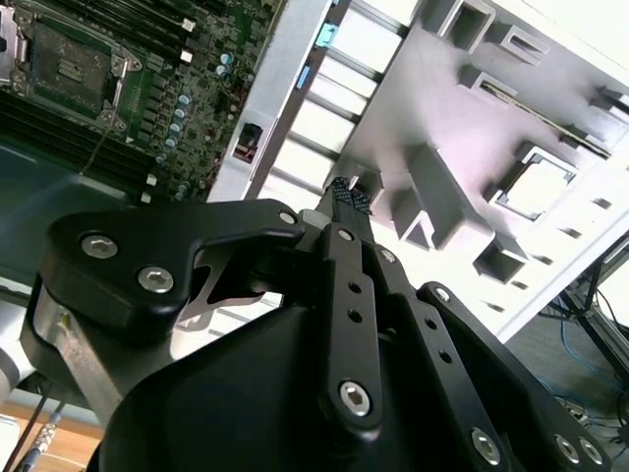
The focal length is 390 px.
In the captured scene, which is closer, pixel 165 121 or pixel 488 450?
pixel 488 450

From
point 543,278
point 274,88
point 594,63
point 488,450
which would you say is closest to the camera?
point 488,450

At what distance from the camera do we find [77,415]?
2.755 feet

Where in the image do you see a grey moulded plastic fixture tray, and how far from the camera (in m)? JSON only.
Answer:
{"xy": [431, 88], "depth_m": 0.329}

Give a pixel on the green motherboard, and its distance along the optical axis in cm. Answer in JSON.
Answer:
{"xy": [148, 88], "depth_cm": 32.0}

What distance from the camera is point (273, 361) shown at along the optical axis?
0.236ft

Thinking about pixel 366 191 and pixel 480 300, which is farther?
pixel 480 300

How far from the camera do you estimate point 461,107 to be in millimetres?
336

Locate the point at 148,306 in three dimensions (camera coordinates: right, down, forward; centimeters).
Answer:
(-2.8, 1.3, 6.7)

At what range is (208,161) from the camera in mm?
354

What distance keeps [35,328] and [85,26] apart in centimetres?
30.2

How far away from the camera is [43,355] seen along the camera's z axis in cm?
8.3

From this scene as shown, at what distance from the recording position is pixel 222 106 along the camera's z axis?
32.4 cm

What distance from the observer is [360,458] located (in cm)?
6.1

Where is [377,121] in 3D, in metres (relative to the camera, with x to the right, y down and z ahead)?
(0.058, -0.100, 0.346)

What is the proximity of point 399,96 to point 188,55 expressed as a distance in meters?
0.174

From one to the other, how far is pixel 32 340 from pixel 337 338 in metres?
0.066

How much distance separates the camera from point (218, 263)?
96 millimetres

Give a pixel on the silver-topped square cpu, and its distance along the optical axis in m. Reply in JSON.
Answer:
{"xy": [538, 187], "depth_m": 0.357}

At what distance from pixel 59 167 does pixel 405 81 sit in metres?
0.320
